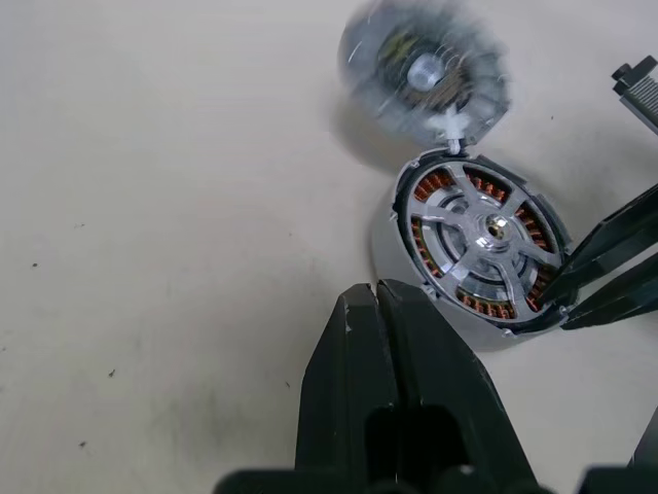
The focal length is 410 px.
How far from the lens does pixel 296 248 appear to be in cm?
17.9

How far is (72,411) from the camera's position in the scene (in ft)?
0.433

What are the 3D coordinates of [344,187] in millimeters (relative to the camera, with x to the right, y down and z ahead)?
(7, -31, 202)

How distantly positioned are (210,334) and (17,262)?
3.18 inches

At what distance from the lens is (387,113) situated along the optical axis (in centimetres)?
19.2

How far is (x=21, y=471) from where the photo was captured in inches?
4.78

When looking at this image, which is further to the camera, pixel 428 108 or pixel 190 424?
pixel 428 108

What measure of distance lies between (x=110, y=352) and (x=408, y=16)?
0.184 m

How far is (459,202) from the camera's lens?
172 millimetres

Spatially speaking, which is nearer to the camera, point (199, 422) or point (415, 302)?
point (415, 302)

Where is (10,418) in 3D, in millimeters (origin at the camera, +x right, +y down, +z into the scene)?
(-103, 54, 128)

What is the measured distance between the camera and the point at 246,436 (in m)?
0.136

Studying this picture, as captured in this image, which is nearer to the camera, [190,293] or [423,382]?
[423,382]

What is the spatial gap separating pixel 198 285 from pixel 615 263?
6.39 inches

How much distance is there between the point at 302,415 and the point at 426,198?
0.395 ft

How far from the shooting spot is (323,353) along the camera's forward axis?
7.6 cm

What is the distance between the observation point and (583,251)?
15.7 centimetres
